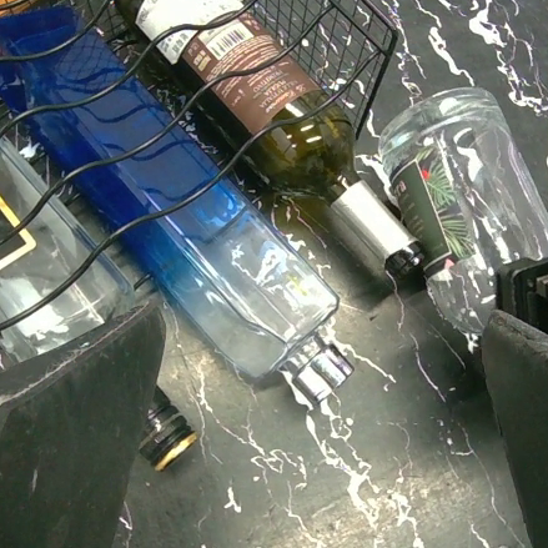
**Question:** Are my jaws positioned on the right of the blue bottle @ <229, 270>?
1. No
2. Yes
**Answer:** 2

**Question:** Quick one: in the image, is the black cap @ <170, 437> right of the wine bottle @ <302, 156> or left of it?
1. right
2. left
**Answer:** 2

**Question:** Which vertical direction in the frame gets the wine bottle @ <302, 156> over to the blue bottle @ <229, 270>?
1. down
2. up
**Answer:** 1

